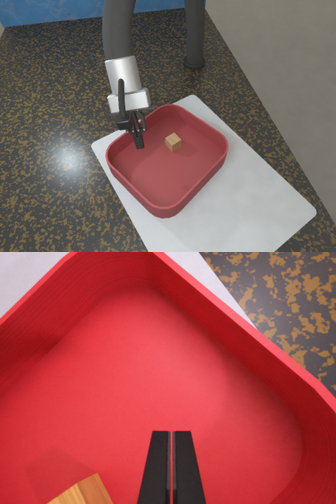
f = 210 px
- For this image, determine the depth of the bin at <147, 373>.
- Approximately 20.9 centimeters.
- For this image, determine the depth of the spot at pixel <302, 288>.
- Approximately 20.0 centimeters.
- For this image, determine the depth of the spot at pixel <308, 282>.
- Approximately 20.0 centimeters.
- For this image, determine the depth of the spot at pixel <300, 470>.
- Approximately 16.8 centimeters.
